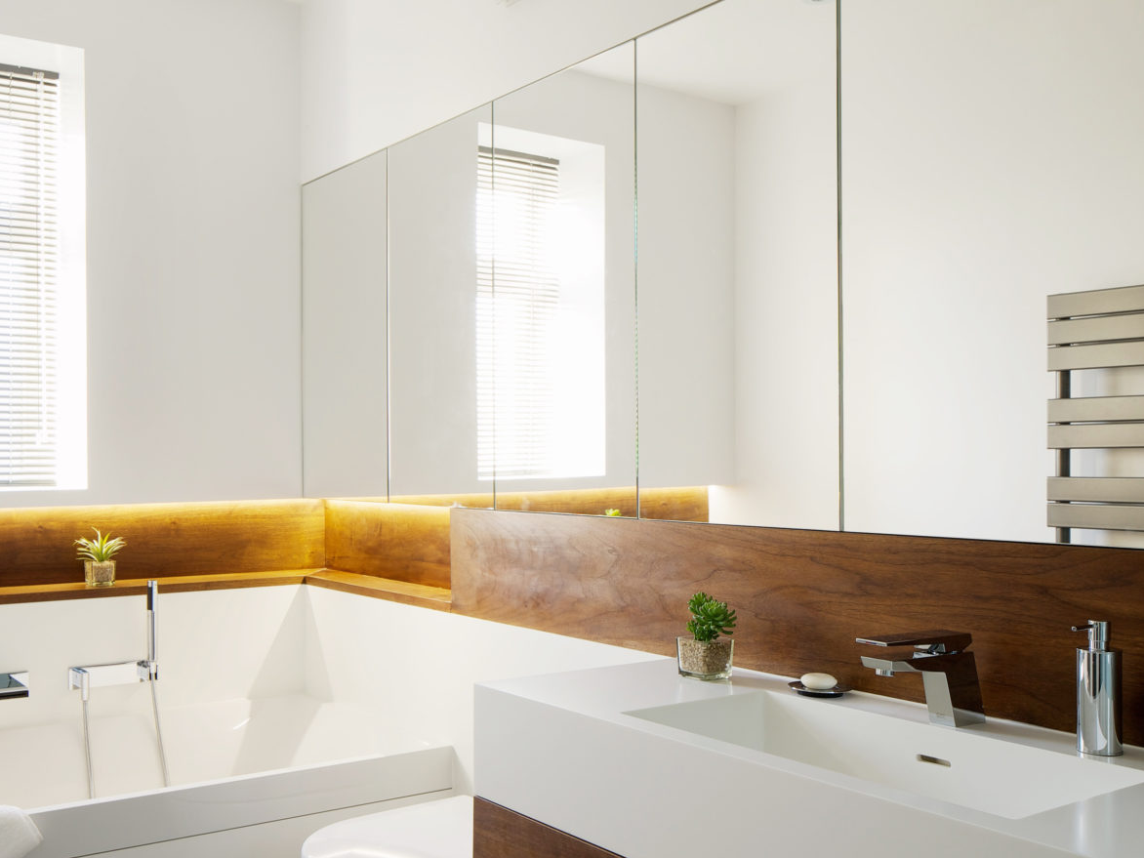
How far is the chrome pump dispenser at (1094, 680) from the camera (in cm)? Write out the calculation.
Edge pixels: (1095, 620), (1102, 756)
Actual size ≈ 16.2 cm
Apparent size = √((1102 - 1095)² + (756 - 620)²) = 136 px
Focal length ≈ 1110 px
Depth = focal length · actual size / apparent size = 1110 · 16.2 / 136 = 132.2 cm
